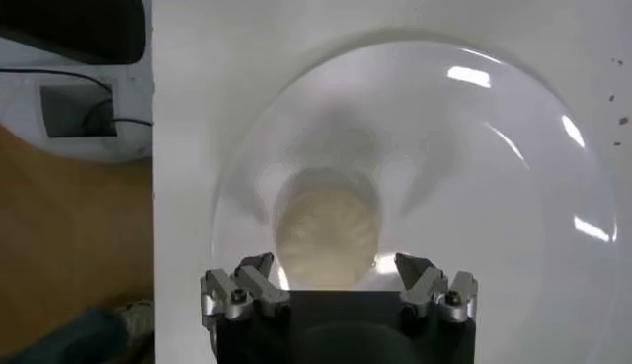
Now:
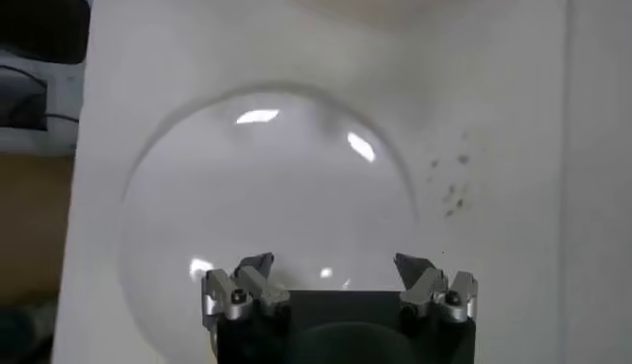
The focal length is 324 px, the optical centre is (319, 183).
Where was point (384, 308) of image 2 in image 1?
on the gripper
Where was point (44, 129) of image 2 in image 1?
[114, 134]
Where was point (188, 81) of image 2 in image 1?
[276, 45]
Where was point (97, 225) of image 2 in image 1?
[186, 240]
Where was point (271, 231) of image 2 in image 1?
[402, 235]
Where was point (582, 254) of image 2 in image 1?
out of view
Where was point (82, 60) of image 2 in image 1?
[142, 58]
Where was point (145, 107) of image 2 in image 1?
[228, 86]
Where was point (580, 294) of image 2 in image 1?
out of view
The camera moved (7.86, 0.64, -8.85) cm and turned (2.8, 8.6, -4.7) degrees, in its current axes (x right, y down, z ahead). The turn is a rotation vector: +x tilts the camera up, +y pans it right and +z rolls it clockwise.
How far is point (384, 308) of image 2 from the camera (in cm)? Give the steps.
In image 1: it moves with the camera, so can't triangulate
Depth: about 15.5 cm
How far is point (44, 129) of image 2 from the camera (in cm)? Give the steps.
In image 1: (114, 134)
Lens distortion: small
Without the rotation = (114, 134) rotated by (-2.8, -8.6, 4.7) degrees = (45, 125)
Disparity in y = 125 - 129 = -4 px, too small to triangulate
Depth: about 78.3 cm
